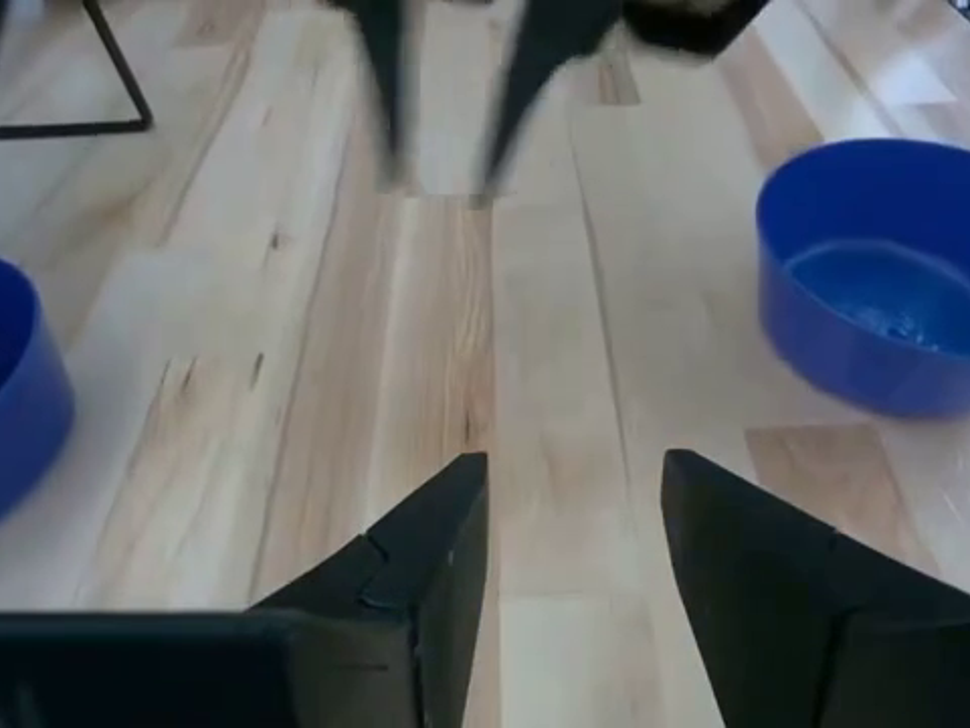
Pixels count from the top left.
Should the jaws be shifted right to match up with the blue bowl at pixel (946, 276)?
yes

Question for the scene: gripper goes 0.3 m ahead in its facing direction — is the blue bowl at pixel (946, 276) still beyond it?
no

